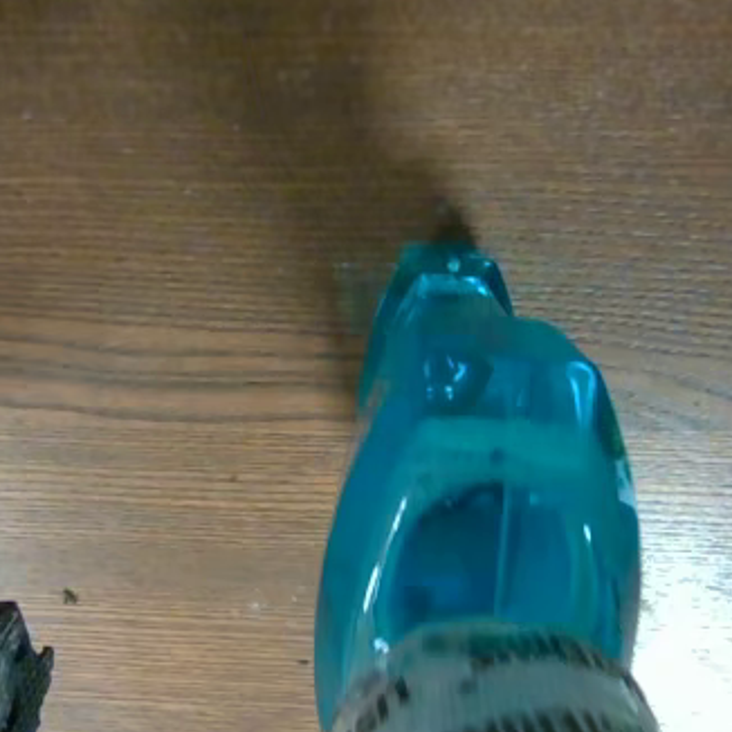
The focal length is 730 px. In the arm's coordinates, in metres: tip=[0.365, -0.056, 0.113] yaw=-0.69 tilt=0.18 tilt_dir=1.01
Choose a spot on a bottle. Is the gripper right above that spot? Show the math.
Bottle: at (479, 600)
Spot straight below the gripper: (392, 395)
Offset right in the image ≈ 0.011 m
Offset up in the image ≈ 0.017 m (measured in the arm's xy plane; from this camera angle, the point appears below the landing spot)
Image right, in the arm's axes = (cos(yaw), sin(yaw)) = (cos(-0.69), sin(-0.69)) = (0.771, -0.637)
Image up, in the arm's axes = (-sin(yaw), cos(yaw)) = (0.637, 0.771)
Move = offset right × image right + offset up × image up = 0.011 × (0.771, -0.637) + 0.017 × (0.637, 0.771) = (0.019, 0.006) m
New position = tip + move = (0.365, -0.056) + (0.019, 0.006) = (0.384, -0.050) m
Length of the move = √(0.019² + 0.006²) = 0.01992 m
Lined up (within 0.02 m)? 0.01992 < 0.02, so yes
